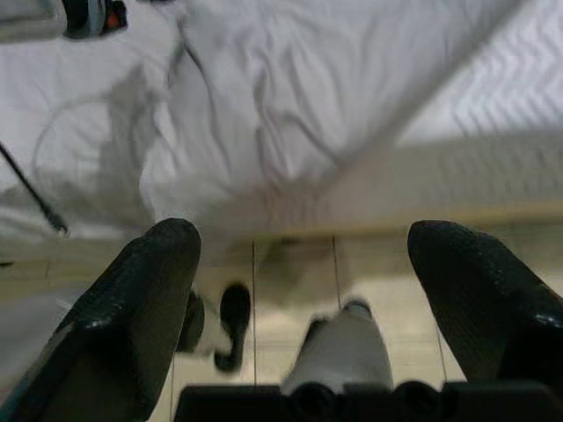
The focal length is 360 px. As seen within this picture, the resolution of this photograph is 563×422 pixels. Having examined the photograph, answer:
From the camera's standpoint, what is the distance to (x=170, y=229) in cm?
9.2

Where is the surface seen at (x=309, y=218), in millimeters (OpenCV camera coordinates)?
(40, 15, 503)

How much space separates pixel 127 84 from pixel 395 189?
0.347 m

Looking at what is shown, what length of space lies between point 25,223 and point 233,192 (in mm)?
310

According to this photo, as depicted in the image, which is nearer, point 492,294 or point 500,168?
point 492,294

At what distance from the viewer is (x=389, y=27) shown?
330 millimetres

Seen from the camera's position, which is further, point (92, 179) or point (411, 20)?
point (92, 179)

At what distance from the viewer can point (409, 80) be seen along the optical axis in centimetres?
32.5

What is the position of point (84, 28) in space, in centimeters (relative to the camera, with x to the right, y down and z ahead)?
(-14.8, -13.5, 26.6)

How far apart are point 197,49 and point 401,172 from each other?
0.856ft

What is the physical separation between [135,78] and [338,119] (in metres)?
0.247

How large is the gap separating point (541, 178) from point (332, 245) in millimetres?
410

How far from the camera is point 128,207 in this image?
1.445 feet

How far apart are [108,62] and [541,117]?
48.0 centimetres

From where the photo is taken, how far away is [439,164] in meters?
0.409

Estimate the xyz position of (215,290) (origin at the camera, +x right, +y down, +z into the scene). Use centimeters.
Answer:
(-14.4, 18.4, 78.9)

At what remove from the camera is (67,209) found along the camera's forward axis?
0.461 m

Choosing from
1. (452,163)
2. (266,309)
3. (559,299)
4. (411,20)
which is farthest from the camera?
(266,309)

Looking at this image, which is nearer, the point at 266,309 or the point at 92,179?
the point at 92,179

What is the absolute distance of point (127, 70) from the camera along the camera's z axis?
41.7 cm

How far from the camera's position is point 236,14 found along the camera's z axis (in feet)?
1.149

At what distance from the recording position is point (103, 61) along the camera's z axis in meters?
0.429

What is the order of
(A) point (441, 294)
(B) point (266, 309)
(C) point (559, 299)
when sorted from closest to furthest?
(C) point (559, 299)
(A) point (441, 294)
(B) point (266, 309)
